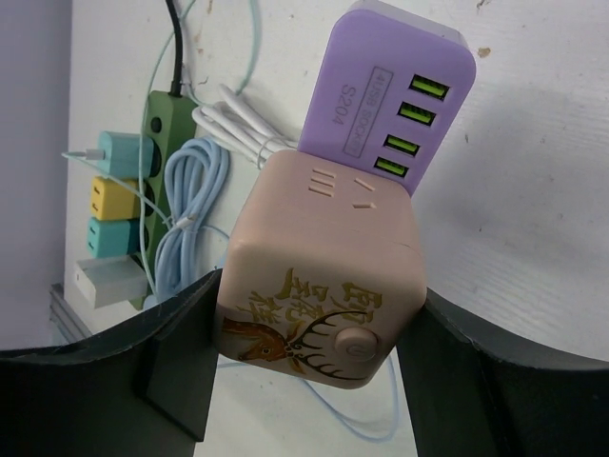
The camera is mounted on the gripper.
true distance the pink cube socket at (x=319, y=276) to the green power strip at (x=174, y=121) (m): 0.305
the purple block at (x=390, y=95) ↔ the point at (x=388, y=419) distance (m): 0.241
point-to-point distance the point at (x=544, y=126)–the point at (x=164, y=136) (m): 0.315
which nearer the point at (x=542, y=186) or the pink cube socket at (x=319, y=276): pink cube socket at (x=319, y=276)
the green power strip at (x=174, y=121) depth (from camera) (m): 0.353
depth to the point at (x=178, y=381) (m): 0.093
